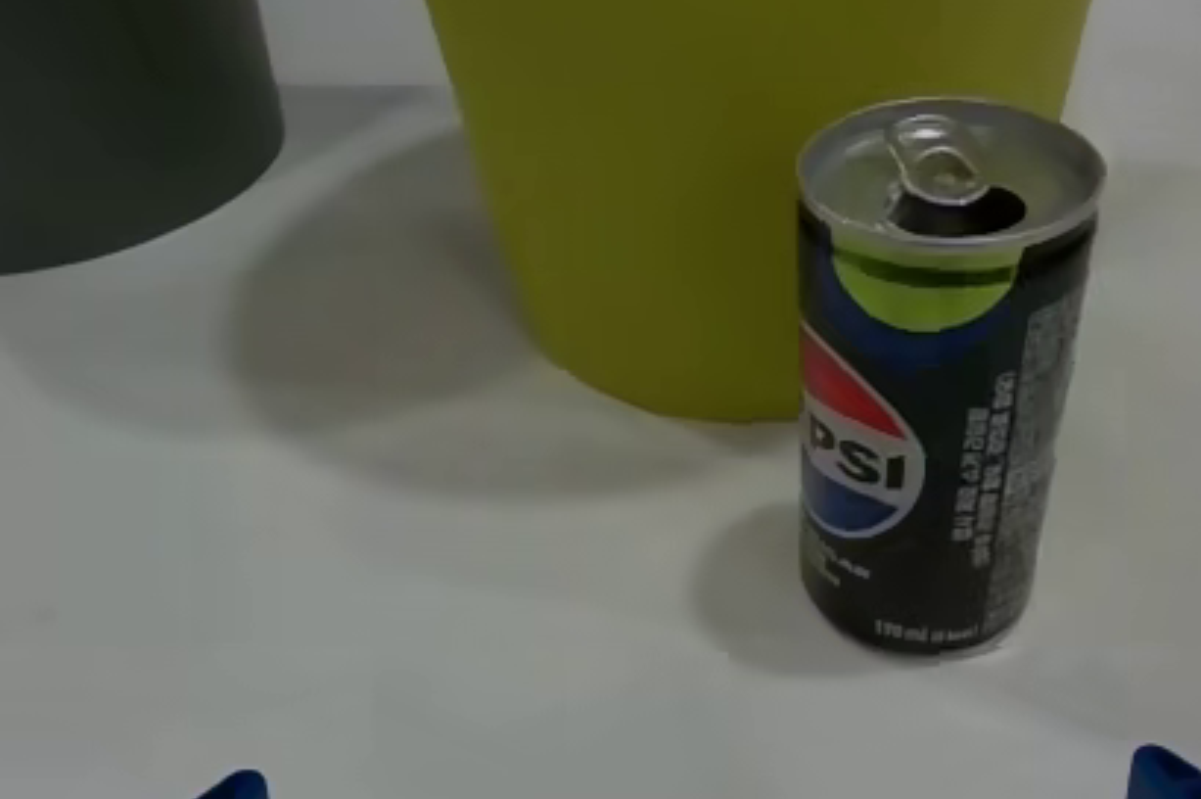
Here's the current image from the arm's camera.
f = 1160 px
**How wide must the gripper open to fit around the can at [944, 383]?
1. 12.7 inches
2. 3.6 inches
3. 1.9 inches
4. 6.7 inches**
3

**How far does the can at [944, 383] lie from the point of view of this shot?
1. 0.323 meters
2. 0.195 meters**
2

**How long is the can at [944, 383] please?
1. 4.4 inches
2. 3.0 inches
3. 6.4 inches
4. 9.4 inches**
1

